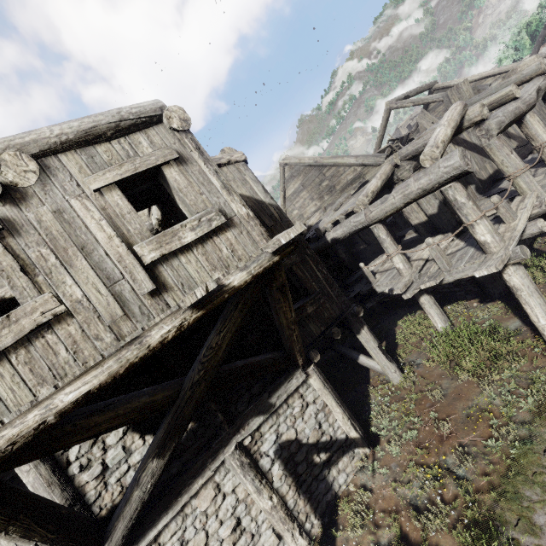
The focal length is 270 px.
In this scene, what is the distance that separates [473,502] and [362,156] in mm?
9744

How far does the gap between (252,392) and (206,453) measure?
56.6 inches

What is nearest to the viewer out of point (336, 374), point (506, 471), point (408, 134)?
point (506, 471)

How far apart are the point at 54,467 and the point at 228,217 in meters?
4.98

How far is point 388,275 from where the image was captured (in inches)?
361

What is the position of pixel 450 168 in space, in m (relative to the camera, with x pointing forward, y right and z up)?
(5.89, 3.84, 2.25)

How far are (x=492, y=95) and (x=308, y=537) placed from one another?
41.5 ft

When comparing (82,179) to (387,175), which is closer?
(82,179)

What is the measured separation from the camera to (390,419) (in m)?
7.20

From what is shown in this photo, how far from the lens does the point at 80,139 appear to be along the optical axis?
3762 millimetres

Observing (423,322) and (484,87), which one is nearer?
(423,322)

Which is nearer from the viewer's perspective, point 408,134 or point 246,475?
point 246,475

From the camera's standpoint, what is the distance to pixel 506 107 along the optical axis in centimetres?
764

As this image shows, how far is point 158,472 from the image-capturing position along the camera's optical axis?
4406mm

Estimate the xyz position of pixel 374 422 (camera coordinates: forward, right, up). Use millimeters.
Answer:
(7422, 2772, -4070)

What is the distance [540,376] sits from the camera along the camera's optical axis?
5.78 metres

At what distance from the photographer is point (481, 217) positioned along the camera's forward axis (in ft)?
19.7

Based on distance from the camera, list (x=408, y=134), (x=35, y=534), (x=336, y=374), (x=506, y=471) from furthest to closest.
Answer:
(x=408, y=134)
(x=336, y=374)
(x=506, y=471)
(x=35, y=534)

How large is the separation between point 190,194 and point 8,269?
237cm

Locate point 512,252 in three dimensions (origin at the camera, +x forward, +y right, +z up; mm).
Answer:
(5691, 4989, 436)

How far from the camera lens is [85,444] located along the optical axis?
15.6 feet

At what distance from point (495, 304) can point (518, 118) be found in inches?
209

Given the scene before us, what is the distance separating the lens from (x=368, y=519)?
18.1 ft
